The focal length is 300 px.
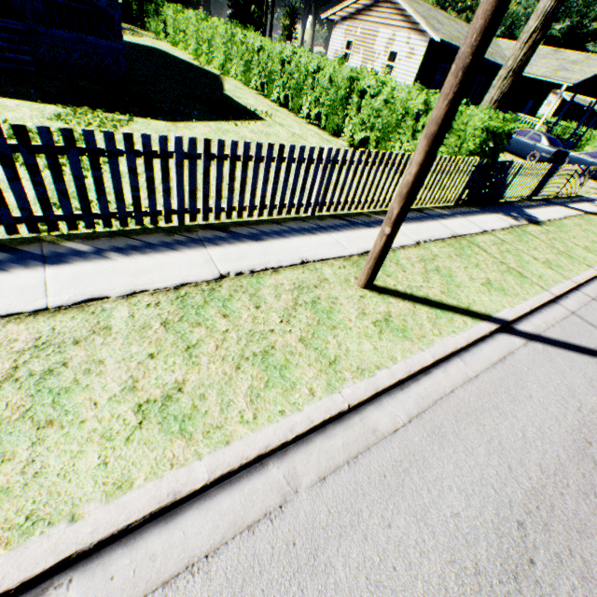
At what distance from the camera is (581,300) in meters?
5.82

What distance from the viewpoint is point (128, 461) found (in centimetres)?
208

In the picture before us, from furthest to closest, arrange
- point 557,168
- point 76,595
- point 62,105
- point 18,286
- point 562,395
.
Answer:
point 557,168 > point 62,105 > point 562,395 > point 18,286 > point 76,595

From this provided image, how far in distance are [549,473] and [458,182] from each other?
7158 millimetres

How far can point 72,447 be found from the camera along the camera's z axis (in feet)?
6.78

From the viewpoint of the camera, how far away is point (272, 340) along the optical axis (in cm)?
319

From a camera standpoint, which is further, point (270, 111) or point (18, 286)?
point (270, 111)

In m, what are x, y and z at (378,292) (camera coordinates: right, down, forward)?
(1.15, -0.09, 4.29)

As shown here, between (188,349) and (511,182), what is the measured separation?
1111 centimetres

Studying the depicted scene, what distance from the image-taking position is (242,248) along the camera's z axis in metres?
4.38

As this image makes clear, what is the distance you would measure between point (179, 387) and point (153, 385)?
21 centimetres

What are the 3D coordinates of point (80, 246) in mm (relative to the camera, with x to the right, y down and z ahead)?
(-2652, -630, 3635)

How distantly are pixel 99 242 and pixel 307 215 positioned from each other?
3405 mm

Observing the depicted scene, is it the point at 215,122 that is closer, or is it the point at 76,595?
the point at 76,595

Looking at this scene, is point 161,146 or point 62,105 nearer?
point 161,146

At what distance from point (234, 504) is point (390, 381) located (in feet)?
5.99

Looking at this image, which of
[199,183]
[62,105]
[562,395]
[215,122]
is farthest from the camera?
[215,122]

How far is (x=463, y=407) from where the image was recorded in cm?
323

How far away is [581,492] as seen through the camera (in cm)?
278

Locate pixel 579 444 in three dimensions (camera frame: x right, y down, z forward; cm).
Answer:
(301, 156, 319)

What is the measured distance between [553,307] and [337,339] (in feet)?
15.1

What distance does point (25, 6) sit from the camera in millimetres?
8992

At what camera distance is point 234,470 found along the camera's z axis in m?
2.23
